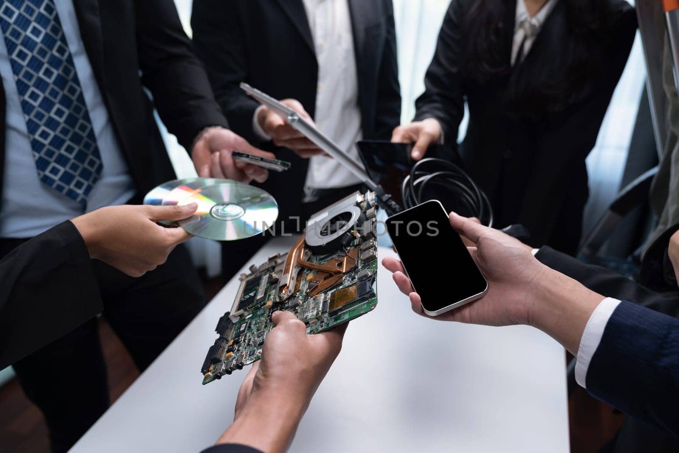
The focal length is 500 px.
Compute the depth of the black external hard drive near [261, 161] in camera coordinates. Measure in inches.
21.2 inches

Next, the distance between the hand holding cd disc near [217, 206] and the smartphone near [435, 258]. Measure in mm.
216 millimeters

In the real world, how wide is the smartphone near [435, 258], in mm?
59 millimeters

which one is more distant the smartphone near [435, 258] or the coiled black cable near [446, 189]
the coiled black cable

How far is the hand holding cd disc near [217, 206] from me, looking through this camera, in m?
0.490 meters

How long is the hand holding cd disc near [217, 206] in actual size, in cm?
13.2 centimeters

